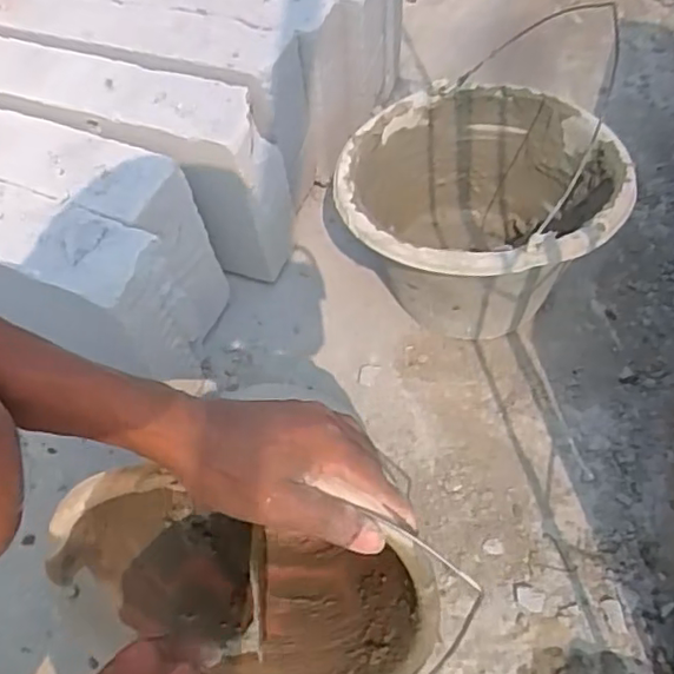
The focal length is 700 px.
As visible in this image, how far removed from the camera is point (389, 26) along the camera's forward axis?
860 mm

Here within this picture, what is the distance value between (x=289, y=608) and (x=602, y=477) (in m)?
0.307

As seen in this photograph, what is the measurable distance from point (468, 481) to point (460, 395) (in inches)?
3.62

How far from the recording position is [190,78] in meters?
0.665

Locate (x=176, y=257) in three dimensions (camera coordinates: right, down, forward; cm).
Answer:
(-14.2, -7.0, 61.6)

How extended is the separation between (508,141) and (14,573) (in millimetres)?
629

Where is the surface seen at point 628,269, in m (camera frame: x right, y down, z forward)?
(0.323, -0.075, 0.775)

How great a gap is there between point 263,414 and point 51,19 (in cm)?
57.5

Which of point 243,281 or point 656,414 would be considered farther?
point 243,281

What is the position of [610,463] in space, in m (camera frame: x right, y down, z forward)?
(0.255, 0.118, 0.649)

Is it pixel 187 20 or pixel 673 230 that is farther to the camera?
pixel 673 230

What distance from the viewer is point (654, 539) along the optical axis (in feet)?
2.002

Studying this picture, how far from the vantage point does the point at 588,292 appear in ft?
2.482

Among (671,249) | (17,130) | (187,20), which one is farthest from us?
(671,249)

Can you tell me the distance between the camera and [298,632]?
0.548 m

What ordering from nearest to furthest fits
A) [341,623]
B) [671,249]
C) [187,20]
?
[341,623]
[187,20]
[671,249]

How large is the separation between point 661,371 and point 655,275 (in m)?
0.126

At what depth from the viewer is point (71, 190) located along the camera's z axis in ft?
1.945

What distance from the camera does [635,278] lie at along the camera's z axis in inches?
30.10

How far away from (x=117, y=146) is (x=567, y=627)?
0.557 m

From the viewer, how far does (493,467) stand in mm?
655

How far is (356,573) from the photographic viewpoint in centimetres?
57.4

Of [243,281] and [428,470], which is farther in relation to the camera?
[243,281]
